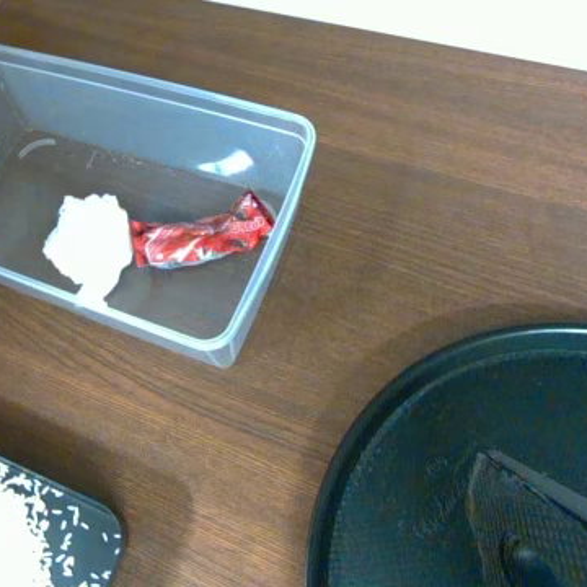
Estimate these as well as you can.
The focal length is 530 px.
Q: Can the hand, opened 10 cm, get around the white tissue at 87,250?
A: yes
